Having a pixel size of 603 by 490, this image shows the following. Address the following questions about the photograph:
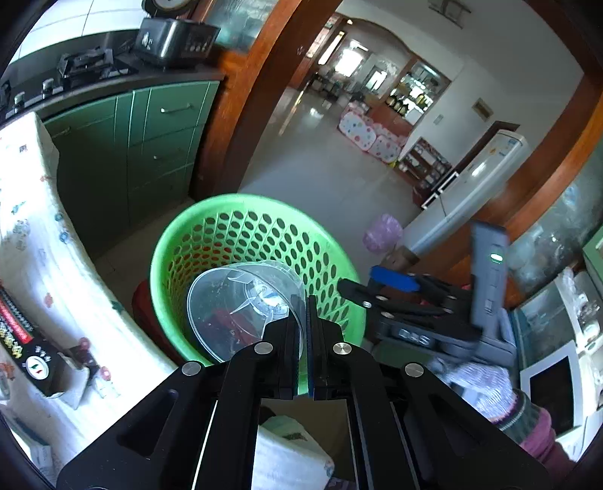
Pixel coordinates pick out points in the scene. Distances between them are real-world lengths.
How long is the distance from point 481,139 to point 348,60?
305.1cm

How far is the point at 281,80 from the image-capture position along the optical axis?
852 millimetres

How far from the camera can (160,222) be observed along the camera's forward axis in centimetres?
102.4

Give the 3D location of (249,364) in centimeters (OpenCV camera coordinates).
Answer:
(-1.8, 4.0, 6.8)

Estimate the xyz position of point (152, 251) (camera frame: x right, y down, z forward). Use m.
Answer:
(-0.701, 0.038, 0.920)

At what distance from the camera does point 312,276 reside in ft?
1.27

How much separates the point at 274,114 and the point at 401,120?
246.3 cm

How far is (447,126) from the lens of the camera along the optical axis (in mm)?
2988

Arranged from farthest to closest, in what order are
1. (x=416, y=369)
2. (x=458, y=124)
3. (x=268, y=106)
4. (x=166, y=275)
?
1. (x=458, y=124)
2. (x=268, y=106)
3. (x=166, y=275)
4. (x=416, y=369)

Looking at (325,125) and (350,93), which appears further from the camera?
(350,93)

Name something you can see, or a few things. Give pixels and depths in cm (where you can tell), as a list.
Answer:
- green perforated waste basket (180, 241): 25.0 cm
- patterned white cloth (42, 233)
- dark box (26, 346)
- clear plastic cup (241, 301)

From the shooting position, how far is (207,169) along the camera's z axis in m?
1.04

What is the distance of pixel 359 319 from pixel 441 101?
4201 millimetres

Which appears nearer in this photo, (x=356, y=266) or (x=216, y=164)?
(x=216, y=164)

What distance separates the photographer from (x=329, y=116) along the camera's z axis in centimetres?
382.4

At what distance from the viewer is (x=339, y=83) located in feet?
13.34

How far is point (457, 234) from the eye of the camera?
3.092 ft

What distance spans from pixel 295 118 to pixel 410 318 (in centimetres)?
326.5
